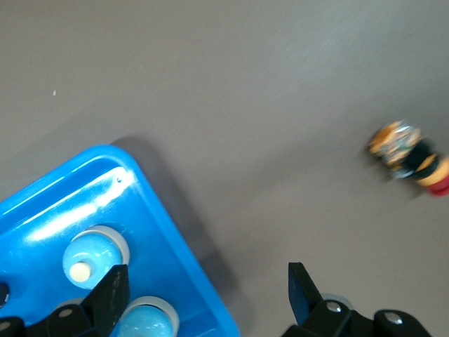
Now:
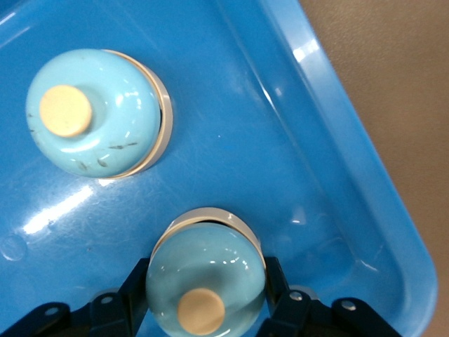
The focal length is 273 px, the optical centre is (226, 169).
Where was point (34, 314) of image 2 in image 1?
on the gripper
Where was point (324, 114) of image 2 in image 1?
[185, 267]
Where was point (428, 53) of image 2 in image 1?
[246, 225]
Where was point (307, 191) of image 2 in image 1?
[192, 287]
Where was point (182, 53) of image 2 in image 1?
[129, 223]
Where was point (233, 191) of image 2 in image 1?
[157, 286]
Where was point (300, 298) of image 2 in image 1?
on the gripper
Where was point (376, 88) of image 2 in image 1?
[223, 240]
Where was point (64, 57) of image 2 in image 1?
[74, 246]
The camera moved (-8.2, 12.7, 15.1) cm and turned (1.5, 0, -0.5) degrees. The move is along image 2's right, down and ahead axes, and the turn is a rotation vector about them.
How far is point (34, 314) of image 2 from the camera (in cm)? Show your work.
Match in image 1: it moves with the camera, so can't triangulate
Estimated depth ~ 10.1 cm
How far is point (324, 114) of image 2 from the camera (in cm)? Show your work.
Match in image 1: (185, 267)
Lens distortion: small
Without the rotation = (185, 267) rotated by (-1.5, 0, 0.5) degrees = (184, 275)
Parallax in y = 275 - 114 = 161 px
Pixels from centre = 275 - 169 = 106 px
Depth = (focal length * move down - pixels from centre * move ahead) / parallax = (273 * 12.7 - 106 * 15.1) / 161 = (3467.1 - 1600.6) / 161 = 1866.5 / 161 = 11.6 cm
